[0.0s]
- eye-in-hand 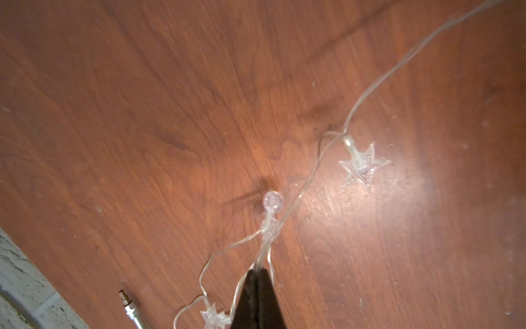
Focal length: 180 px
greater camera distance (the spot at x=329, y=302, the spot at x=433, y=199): The spot at x=329, y=302.
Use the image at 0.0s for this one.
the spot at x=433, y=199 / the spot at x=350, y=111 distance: 9.6 cm.
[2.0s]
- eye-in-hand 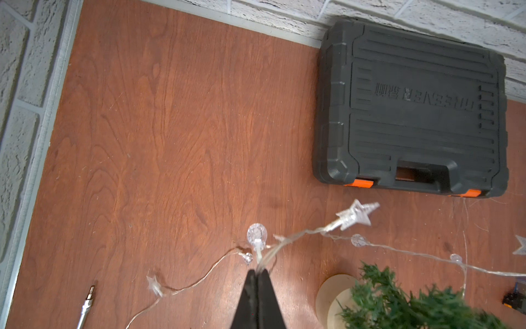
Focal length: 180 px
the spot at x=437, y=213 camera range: 40.6 cm.
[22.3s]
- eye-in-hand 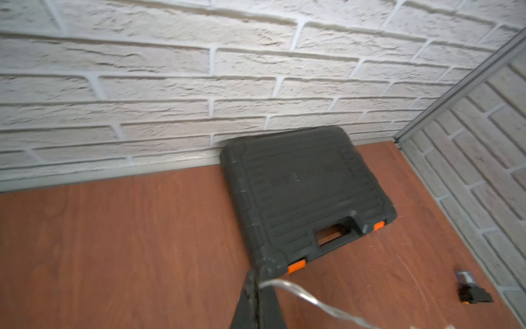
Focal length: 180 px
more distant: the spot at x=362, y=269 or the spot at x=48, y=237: The spot at x=362, y=269.
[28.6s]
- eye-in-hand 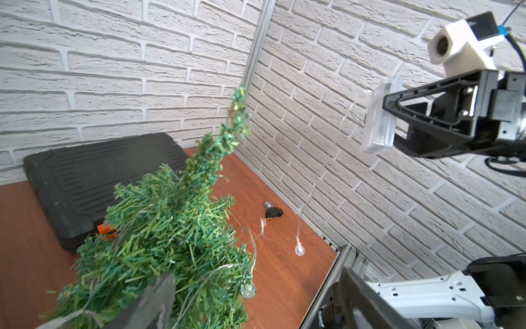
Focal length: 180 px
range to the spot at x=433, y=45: 24.3 cm.
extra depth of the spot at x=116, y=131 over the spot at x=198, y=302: 42.9 cm.
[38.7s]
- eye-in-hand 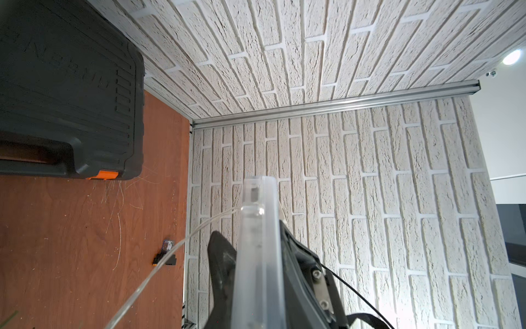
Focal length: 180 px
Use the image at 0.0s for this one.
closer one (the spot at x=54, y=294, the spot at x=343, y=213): The spot at x=343, y=213.
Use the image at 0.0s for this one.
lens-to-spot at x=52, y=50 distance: 15.7 cm.
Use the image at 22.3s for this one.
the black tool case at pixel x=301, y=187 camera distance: 40.5 cm.
